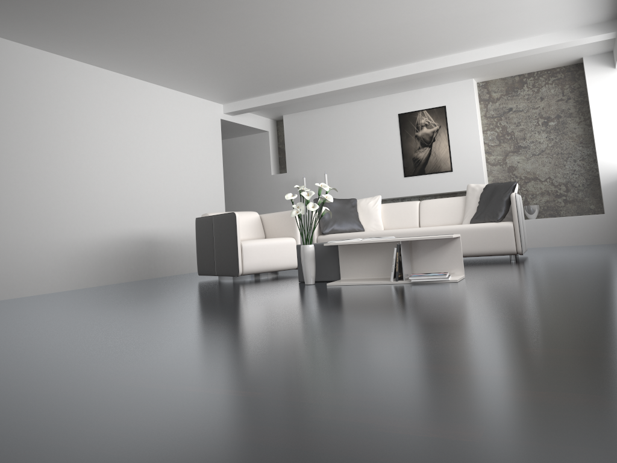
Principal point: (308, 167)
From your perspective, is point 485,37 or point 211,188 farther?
point 211,188

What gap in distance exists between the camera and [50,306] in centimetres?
394

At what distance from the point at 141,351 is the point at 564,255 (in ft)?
15.4

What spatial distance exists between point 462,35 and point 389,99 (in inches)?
97.1

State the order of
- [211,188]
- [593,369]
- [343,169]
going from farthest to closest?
[343,169]
[211,188]
[593,369]

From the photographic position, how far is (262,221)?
596 cm

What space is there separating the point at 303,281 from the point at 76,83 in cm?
347

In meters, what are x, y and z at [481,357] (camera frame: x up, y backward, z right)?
(-0.55, -1.54, 0.50)

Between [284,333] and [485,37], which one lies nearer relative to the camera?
[284,333]

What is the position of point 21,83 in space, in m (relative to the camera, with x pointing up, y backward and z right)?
(0.84, -5.29, -2.86)

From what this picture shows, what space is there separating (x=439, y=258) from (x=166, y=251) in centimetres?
402

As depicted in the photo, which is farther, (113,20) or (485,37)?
(485,37)

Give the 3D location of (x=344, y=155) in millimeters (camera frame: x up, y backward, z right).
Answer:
(206, -8689, 587)

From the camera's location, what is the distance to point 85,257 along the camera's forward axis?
18.7 ft

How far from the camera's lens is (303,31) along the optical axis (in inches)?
219

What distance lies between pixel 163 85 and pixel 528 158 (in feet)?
17.1

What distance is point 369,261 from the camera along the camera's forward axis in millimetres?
4159

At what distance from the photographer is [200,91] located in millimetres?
7492

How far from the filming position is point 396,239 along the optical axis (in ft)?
12.4

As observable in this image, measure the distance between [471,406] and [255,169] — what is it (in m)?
8.47

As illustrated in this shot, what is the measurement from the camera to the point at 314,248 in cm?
441

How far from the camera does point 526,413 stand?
41.9 inches

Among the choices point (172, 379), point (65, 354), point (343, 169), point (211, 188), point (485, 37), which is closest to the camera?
point (172, 379)
